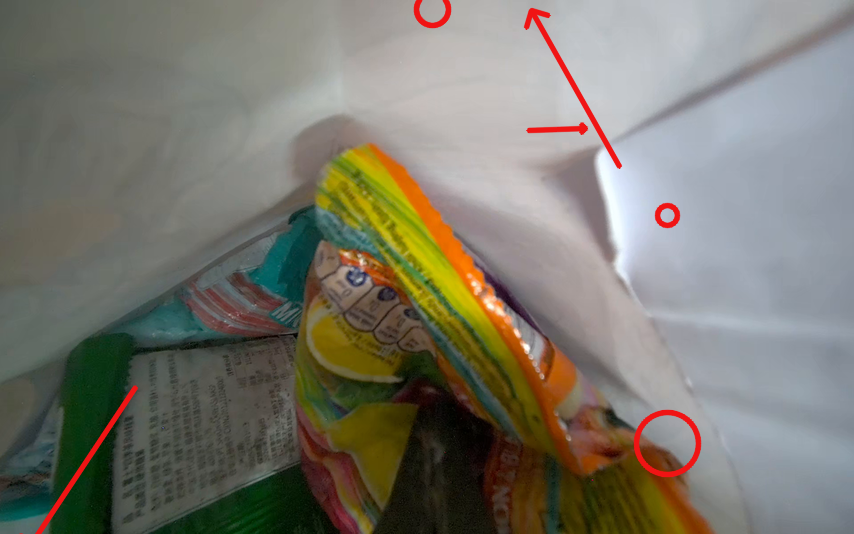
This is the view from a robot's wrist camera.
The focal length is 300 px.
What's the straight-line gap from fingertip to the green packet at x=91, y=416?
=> roughly 12.0 cm
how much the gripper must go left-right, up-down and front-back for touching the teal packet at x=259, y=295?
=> left: 7.5 cm, up: 1.3 cm, forward: 5.1 cm
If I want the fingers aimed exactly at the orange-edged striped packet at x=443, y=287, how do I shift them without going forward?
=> right: 0.3 cm, up: 5.4 cm
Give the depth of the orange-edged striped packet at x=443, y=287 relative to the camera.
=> roughly 6.3 cm
